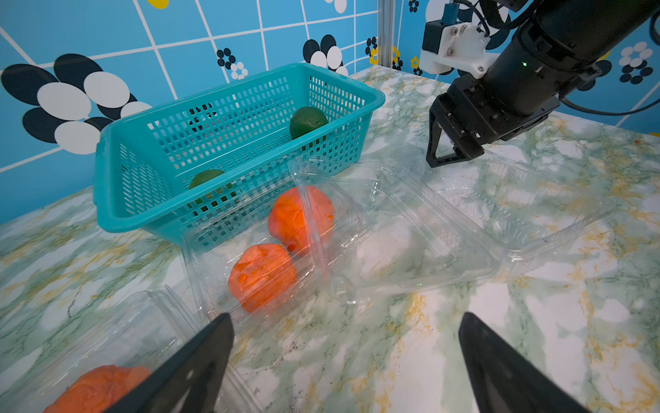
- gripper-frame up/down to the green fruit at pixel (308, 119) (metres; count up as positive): 0.019
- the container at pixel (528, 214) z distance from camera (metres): 0.303
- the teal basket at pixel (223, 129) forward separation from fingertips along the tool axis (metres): 0.381
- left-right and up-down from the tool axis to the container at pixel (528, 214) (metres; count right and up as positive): 0.244, -0.072
